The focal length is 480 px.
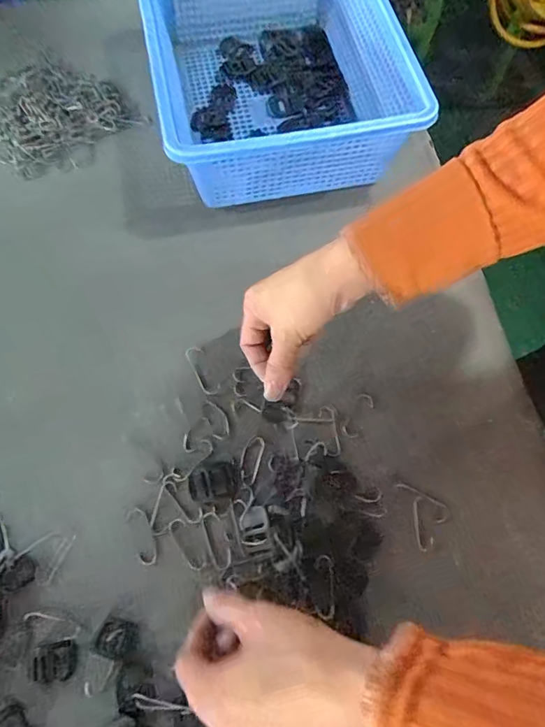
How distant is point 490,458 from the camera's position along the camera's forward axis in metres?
0.41

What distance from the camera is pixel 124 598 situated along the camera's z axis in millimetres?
361

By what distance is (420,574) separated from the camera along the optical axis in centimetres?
36.5

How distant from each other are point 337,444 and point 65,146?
1.392 ft

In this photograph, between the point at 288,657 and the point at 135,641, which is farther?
the point at 135,641

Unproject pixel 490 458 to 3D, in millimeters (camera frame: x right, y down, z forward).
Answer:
(183, 80, 407)

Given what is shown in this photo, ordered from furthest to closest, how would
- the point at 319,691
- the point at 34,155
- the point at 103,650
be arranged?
the point at 34,155 > the point at 103,650 > the point at 319,691

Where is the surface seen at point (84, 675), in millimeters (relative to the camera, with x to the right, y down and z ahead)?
(-132, 219, 341)

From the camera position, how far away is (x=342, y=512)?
38.3 centimetres

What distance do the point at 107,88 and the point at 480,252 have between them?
0.47 meters

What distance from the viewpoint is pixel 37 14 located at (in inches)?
22.85

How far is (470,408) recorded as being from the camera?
42.2 cm

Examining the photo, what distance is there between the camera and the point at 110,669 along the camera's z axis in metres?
0.34

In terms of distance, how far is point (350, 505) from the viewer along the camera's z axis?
38.6 centimetres

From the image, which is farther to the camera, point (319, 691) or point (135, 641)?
point (135, 641)

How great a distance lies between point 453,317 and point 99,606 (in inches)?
14.83

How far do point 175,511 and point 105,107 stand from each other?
17.58 inches

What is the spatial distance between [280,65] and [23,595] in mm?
606

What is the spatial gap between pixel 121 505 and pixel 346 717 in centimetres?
23.2

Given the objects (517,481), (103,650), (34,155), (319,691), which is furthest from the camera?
(34,155)

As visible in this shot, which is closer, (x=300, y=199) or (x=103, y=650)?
(x=103, y=650)

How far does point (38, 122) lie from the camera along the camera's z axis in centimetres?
52.2

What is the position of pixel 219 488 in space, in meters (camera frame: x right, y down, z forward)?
(-0.042, 0.100, 0.390)
